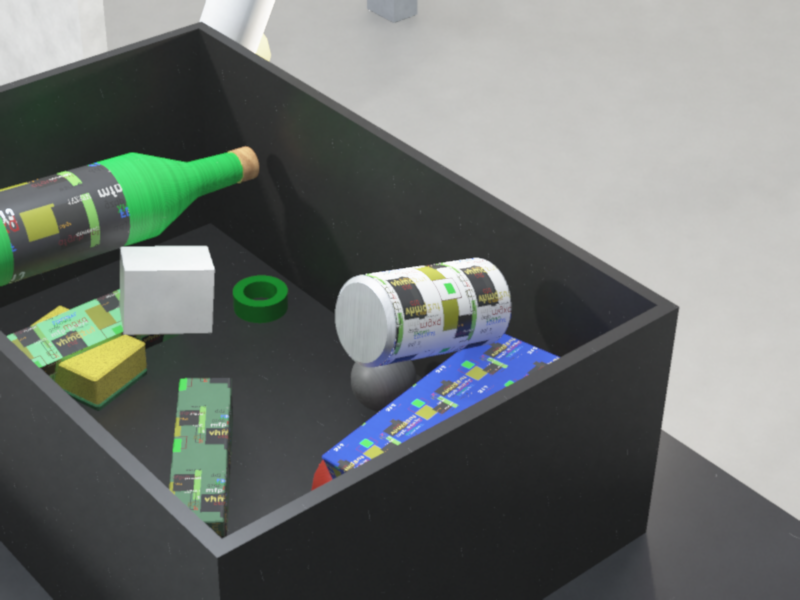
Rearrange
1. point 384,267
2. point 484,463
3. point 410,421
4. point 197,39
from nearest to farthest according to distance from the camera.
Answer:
point 484,463 < point 410,421 < point 384,267 < point 197,39

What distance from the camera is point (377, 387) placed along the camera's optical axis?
132.9 cm

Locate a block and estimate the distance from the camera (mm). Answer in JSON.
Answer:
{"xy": [166, 290], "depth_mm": 1344}

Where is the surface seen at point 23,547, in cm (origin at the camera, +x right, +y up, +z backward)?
(-28.4, -18.7, -119.0)

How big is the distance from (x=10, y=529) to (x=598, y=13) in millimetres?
2659

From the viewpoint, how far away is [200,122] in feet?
5.045

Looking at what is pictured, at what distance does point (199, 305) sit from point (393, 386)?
0.599ft

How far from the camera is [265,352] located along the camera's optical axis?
1431mm

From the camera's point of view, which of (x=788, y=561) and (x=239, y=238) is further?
(x=239, y=238)

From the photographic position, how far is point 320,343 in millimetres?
1444

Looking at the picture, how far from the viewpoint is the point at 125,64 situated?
1.446 meters

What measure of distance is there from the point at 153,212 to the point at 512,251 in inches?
12.82

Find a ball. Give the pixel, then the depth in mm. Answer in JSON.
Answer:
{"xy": [382, 383], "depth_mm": 1328}

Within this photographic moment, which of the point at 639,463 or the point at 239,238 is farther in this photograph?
the point at 239,238

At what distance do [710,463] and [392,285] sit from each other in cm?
37.0

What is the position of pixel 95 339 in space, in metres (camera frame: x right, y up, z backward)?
(-0.265, -0.034, -1.372)

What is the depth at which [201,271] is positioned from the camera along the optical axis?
134.4 cm

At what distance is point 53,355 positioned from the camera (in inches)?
53.18

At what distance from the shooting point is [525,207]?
291.5 cm
